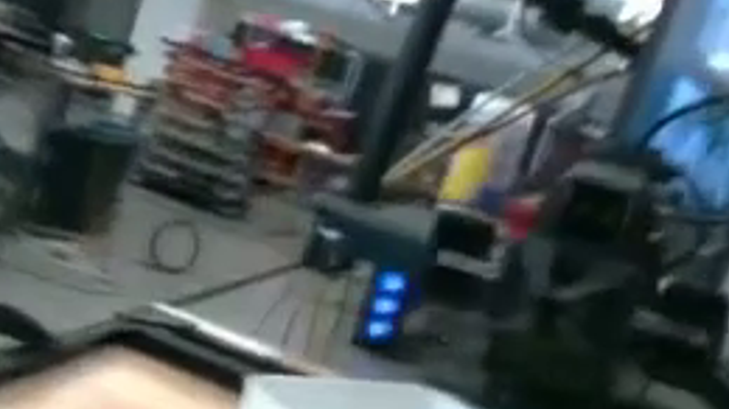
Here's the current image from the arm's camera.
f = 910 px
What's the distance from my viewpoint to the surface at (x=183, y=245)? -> ~374.2cm
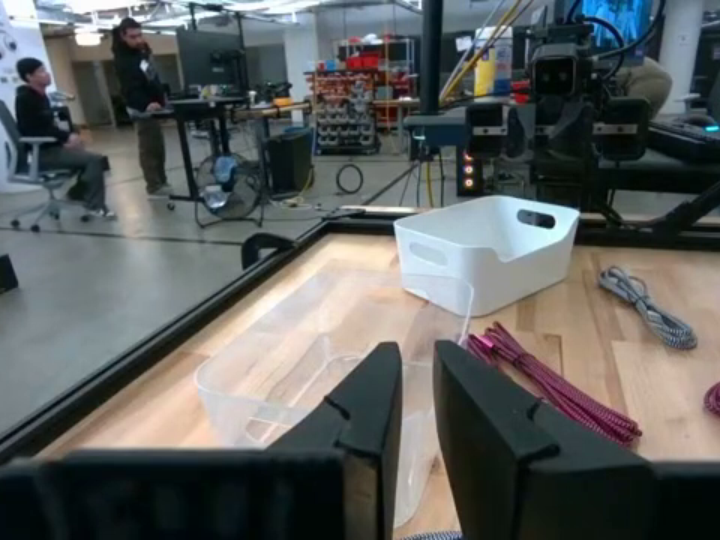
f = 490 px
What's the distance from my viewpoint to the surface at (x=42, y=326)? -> ~216.7cm
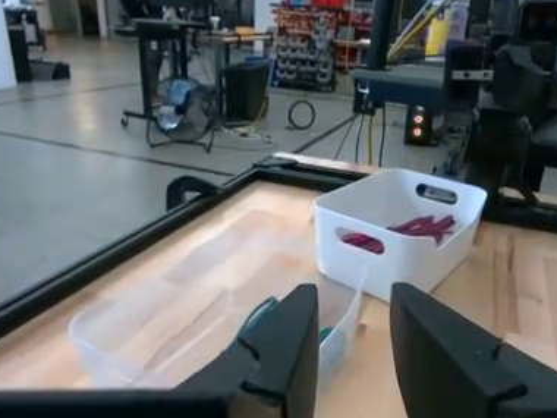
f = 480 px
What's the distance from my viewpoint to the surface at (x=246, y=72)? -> ~416.6cm
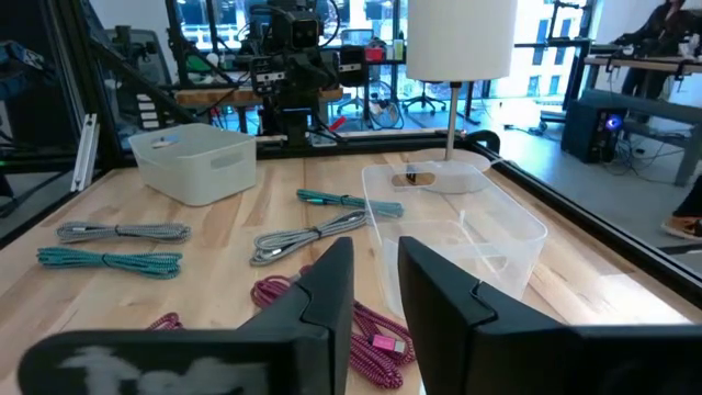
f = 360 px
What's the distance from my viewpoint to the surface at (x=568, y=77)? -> ~409.1cm
